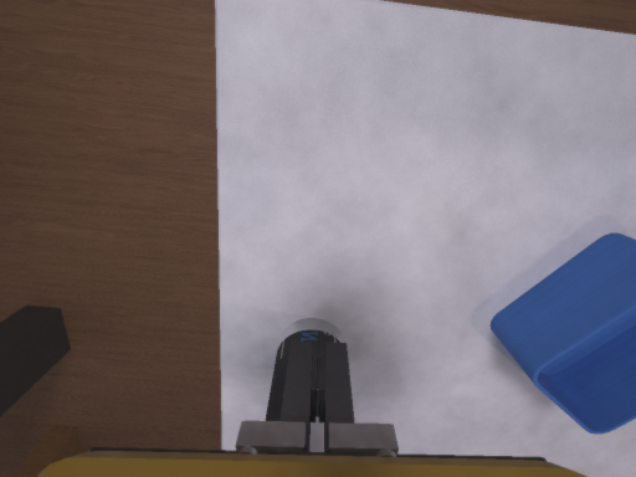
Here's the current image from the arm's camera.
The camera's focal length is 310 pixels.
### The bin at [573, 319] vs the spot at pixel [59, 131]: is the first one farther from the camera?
No.

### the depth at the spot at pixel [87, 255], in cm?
~118 cm.

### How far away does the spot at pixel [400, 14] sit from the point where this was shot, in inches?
~7 in.

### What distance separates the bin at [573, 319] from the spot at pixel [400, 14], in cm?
~23 cm.

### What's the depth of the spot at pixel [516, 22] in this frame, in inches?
~7 in.

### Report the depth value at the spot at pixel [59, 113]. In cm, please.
~99 cm.

